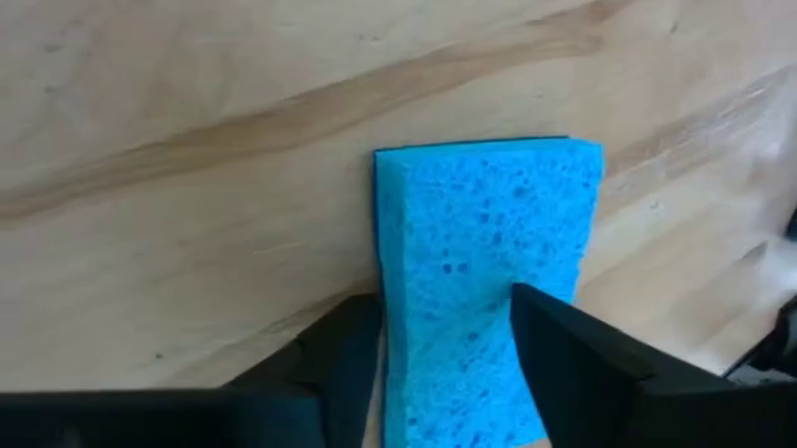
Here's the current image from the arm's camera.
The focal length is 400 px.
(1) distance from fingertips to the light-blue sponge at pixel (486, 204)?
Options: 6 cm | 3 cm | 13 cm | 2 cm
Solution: 3 cm
